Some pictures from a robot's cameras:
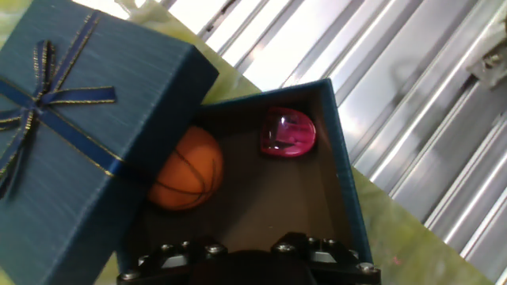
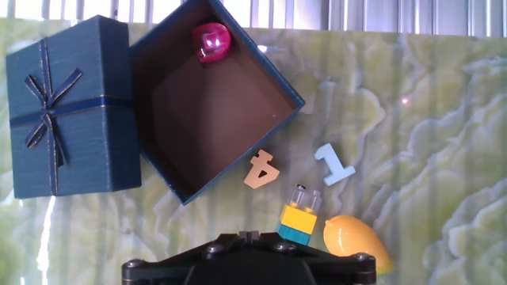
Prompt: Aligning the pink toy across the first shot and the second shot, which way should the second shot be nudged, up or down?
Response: down

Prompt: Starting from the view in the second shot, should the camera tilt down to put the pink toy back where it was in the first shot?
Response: no

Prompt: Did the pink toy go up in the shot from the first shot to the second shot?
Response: yes

